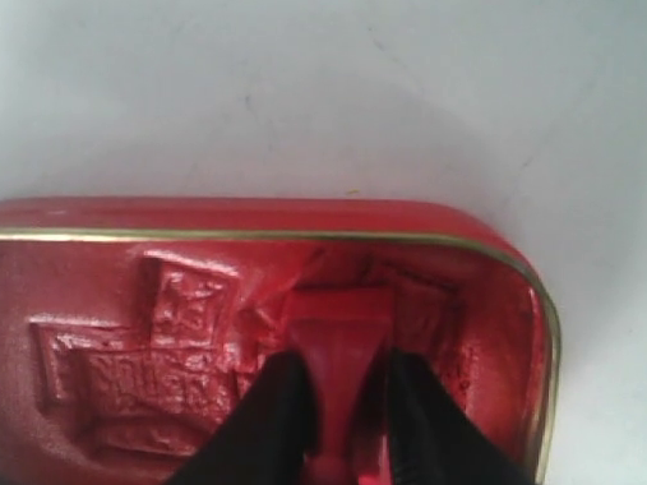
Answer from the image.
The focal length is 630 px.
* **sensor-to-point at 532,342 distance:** 0.133 meters
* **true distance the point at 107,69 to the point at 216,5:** 0.025 meters
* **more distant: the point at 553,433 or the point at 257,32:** the point at 553,433
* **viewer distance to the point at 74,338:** 0.139 meters
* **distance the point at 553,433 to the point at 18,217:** 0.127 meters
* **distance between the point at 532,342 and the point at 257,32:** 0.084 meters
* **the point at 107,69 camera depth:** 0.123 meters
